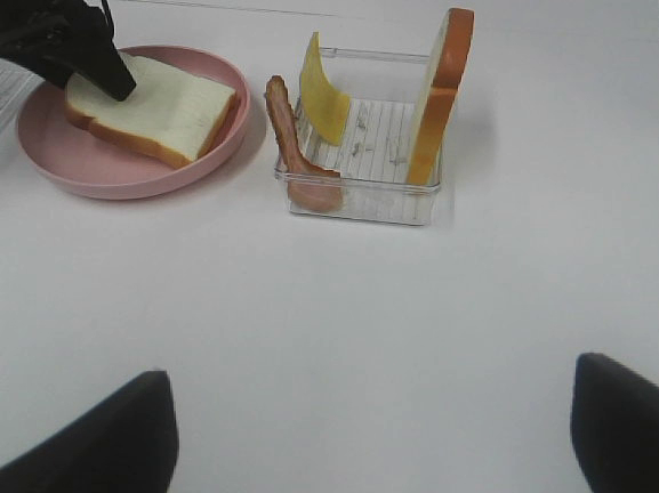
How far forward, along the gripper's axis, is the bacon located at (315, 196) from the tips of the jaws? 0.348 meters along the approach axis.
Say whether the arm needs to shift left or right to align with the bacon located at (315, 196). Should be left.
